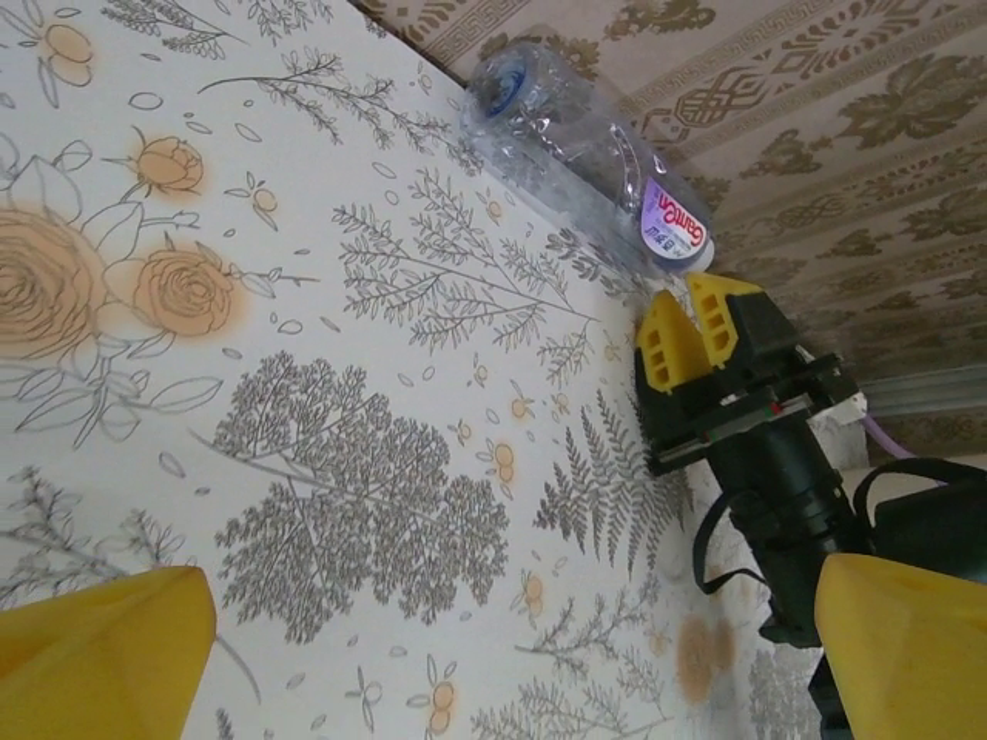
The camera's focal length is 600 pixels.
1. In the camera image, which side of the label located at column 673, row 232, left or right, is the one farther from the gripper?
Right
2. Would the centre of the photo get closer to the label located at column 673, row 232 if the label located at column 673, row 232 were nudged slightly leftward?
Yes
